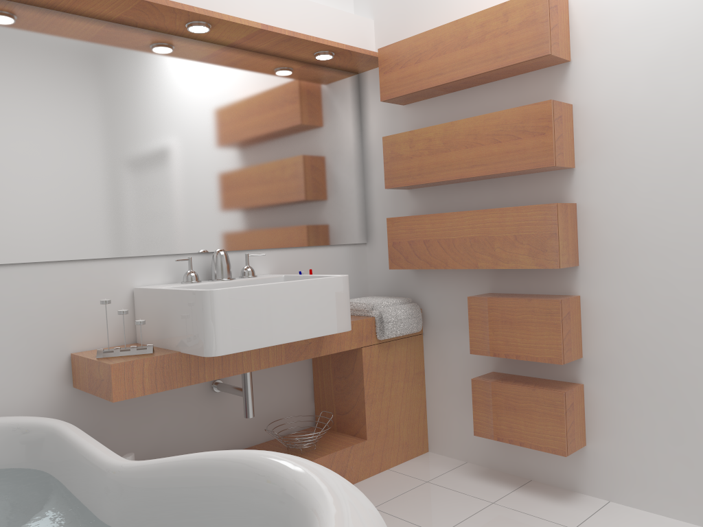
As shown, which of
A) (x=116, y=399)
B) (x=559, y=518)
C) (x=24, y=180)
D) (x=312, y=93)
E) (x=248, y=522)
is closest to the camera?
(x=248, y=522)

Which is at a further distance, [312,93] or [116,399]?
[312,93]

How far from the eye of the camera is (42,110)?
2.12 m

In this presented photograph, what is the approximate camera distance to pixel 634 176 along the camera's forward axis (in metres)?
2.20

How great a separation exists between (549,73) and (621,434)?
1.43 metres

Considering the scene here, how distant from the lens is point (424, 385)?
2.98 metres

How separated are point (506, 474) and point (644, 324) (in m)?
0.92

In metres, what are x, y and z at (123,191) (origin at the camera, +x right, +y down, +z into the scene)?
(-0.87, -0.28, 2.31)

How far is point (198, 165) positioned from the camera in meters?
2.54

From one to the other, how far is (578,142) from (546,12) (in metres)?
0.50

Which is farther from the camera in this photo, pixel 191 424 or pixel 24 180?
pixel 191 424

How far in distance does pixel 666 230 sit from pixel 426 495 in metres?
1.38

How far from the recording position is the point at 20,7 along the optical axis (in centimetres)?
208

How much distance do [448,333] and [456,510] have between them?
2.66 ft

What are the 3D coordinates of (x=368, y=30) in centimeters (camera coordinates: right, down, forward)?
(8, -117, 305)

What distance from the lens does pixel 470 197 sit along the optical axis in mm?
2724

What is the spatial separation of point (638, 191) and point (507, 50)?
2.40ft

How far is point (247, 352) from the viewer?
2.28 m

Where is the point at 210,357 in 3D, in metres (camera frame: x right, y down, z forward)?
(-0.50, 0.33, 2.17)

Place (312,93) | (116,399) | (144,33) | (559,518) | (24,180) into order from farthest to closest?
(312,93)
(144,33)
(559,518)
(24,180)
(116,399)

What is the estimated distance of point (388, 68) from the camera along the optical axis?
9.23 ft

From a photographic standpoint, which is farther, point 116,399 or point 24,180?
point 24,180

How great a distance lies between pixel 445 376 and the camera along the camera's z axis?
2.89 meters
